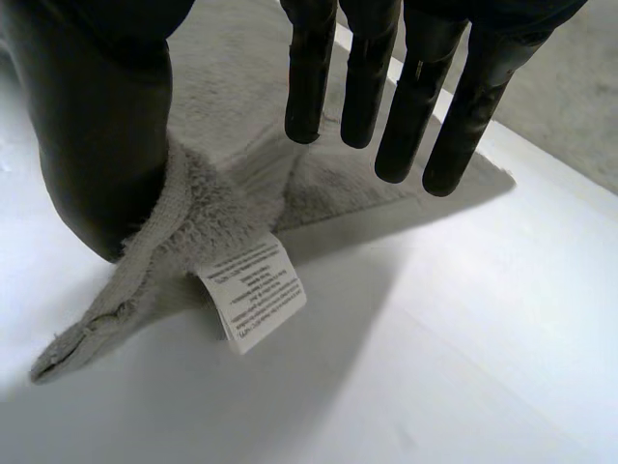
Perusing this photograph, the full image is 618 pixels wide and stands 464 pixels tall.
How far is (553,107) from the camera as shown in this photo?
22.46 inches

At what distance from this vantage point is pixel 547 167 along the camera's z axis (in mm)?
534

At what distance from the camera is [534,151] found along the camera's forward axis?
0.571m

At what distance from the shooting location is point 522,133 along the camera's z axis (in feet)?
1.981

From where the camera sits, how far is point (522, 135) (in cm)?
60.4

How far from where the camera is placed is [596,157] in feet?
1.875

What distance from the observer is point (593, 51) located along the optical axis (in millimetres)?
522

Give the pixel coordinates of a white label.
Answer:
(253, 290)

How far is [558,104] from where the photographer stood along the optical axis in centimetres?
56.6
